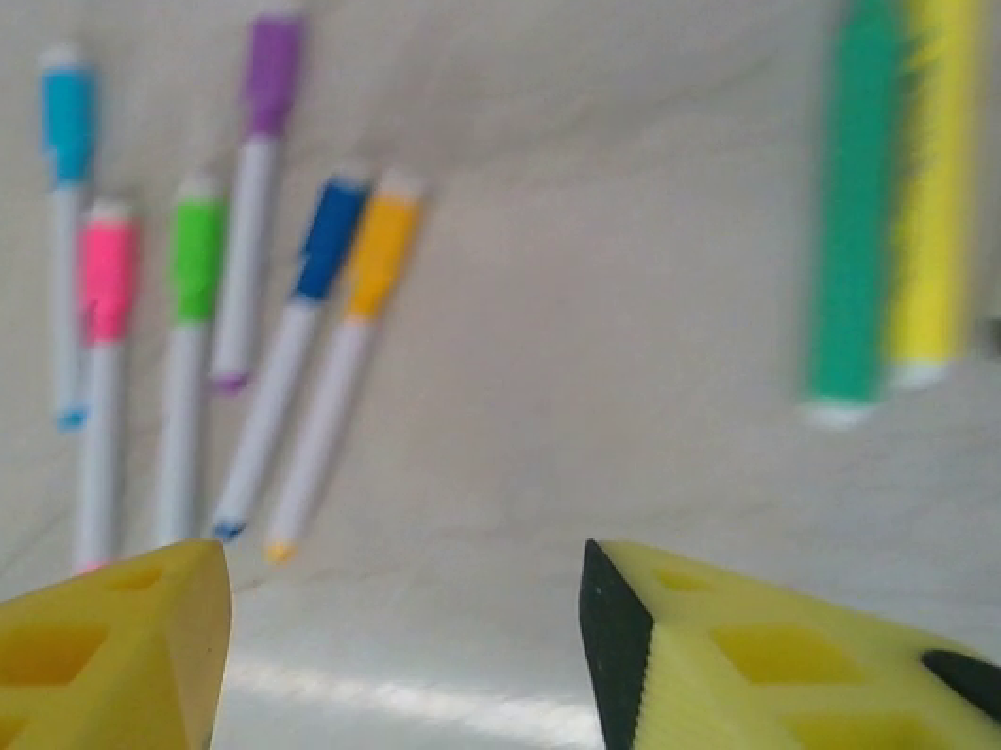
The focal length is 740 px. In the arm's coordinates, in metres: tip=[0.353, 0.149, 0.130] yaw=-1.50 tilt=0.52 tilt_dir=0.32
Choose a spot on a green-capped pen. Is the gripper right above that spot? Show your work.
Green-capped pen: at (871, 50)
Where the gripper would land: (464, 441)
Offset right in the image ~ 0.101 m
Offset up in the image ~ 0.097 m
Image right, in the arm's axes = (cos(yaw), sin(yaw)) = (cos(-1.50), sin(-1.50)) = (0.071, -0.997)
Image up, in the arm's axes = (-sin(yaw), cos(yaw)) = (0.997, 0.071)
Move = offset right * image right + offset up * image up = 0.101 * (0.071, -0.997) + 0.097 * (0.997, 0.071) = (0.104, -0.094) m
Goal = tip + move = (0.353, 0.149) + (0.104, -0.094) = (0.457, 0.055) m
Distance to move = sqrt(0.104**2 + (-0.094)**2) = 0.140 m
Lined up (within 0.02 m)? 0.140 >= 0.02, so no
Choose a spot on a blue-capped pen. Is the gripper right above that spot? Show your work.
Blue-capped pen: at (342, 197)
Where the gripper would land: (464, 441)
Offset right in the image ~ -0.030 m
Offset up in the image ~ 0.067 m
Image right, in the arm's axes = (cos(yaw), sin(yaw)) = (cos(-1.50), sin(-1.50)) = (0.071, -0.997)
Image up, in the arm's axes = (-sin(yaw), cos(yaw)) = (0.997, 0.071)
Move = offset right * image right + offset up * image up = -0.030 * (0.071, -0.997) + 0.067 * (0.997, 0.071) = (0.065, 0.035) m
Goal = tip + move = (0.353, 0.149) + (0.065, 0.035) = (0.418, 0.184) m
Distance to move = sqrt(0.065**2 + 0.035**2) = 0.074 m
Lined up (within 0.02 m)? 0.074 >= 0.02, so no
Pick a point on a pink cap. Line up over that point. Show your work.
Pink cap: at (108, 248)
Where the gripper would land: (464, 441)
Offset right in the image ~ -0.102 m
Offset up in the image ~ 0.056 m
Image right, in the arm's axes = (cos(yaw), sin(yaw)) = (cos(-1.50), sin(-1.50)) = (0.071, -0.997)
Image up, in the arm's axes = (-sin(yaw), cos(yaw)) = (0.997, 0.071)
Move = offset right * image right + offset up * image up = -0.102 * (0.071, -0.997) + 0.056 * (0.997, 0.071) = (0.049, 0.106) m
Goal = tip + move = (0.353, 0.149) + (0.049, 0.106) = (0.402, 0.255) m
Distance to move = sqrt(0.049**2 + 0.106**2) = 0.117 m
Already lined up (within 0.02 m)? 0.117 >= 0.02, so no
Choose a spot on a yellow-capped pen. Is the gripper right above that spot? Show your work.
Yellow-capped pen: at (390, 221)
Where the gripper would land: (464, 441)
Offset right in the image ~ -0.018 m
Offset up in the image ~ 0.060 m
Image right, in the arm's axes = (cos(yaw), sin(yaw)) = (cos(-1.50), sin(-1.50)) = (0.071, -0.997)
Image up, in the arm's axes = (-sin(yaw), cos(yaw)) = (0.997, 0.071)
Move = offset right * image right + offset up * image up = -0.018 * (0.071, -0.997) + 0.060 * (0.997, 0.071) = (0.059, 0.022) m
Goal = tip + move = (0.353, 0.149) + (0.059, 0.022) = (0.412, 0.171) m
Distance to move = sqrt(0.059**2 + 0.022**2) = 0.063 m
Lined up (within 0.02 m)? 0.063 >= 0.02, so no
